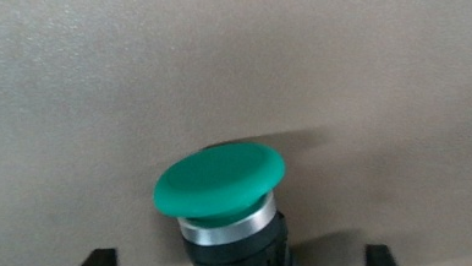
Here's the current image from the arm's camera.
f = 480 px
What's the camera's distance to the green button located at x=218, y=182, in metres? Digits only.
0.134

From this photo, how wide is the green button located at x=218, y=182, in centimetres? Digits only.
3.7

